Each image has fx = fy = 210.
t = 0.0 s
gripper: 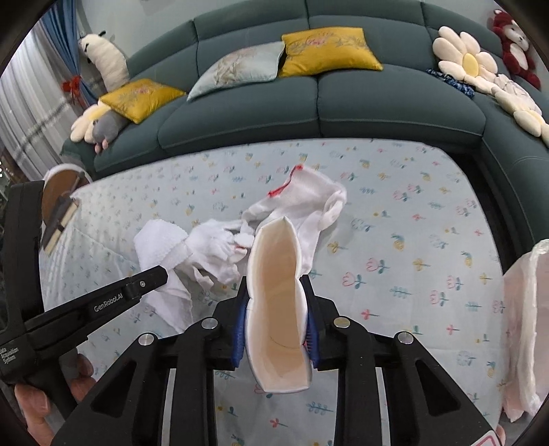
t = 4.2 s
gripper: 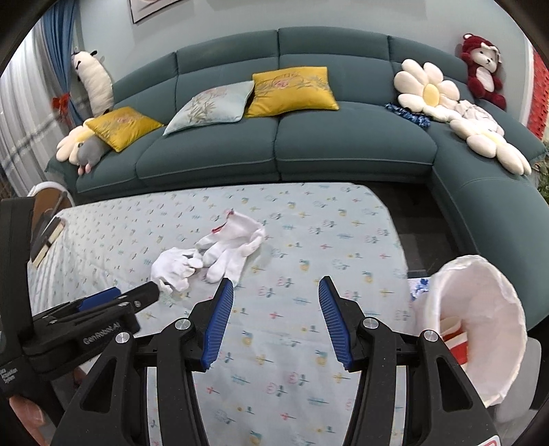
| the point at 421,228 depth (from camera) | 851 millimeters. |
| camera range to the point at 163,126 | 1161 millimeters. |
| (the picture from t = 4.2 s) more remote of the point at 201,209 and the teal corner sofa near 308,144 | The teal corner sofa near 308,144. |
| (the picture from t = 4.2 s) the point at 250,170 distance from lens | 821 millimeters. |
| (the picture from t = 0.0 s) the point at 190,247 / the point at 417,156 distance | 354 millimeters. |
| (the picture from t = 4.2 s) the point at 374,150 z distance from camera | 705 millimeters. |
